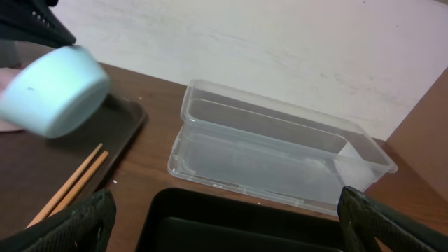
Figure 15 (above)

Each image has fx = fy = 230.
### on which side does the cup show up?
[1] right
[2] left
[2]

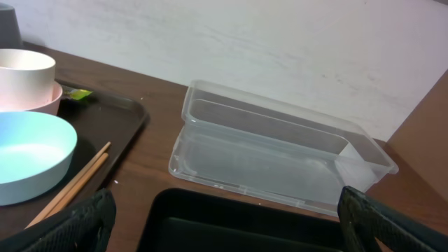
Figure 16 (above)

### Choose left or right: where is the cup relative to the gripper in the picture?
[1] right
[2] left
[2]

